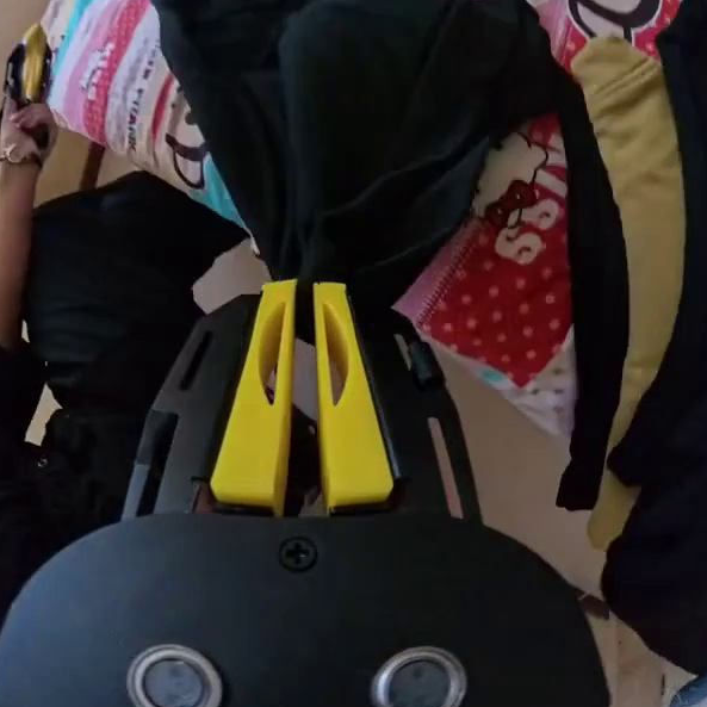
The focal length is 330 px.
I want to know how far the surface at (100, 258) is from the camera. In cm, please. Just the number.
33.4
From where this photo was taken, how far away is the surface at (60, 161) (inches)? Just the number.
37.3
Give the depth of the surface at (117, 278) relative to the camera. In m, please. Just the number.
0.337
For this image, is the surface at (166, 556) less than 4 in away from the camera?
Yes
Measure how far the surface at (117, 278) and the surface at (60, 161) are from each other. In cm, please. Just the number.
141.6
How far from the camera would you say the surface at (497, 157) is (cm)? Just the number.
20.1
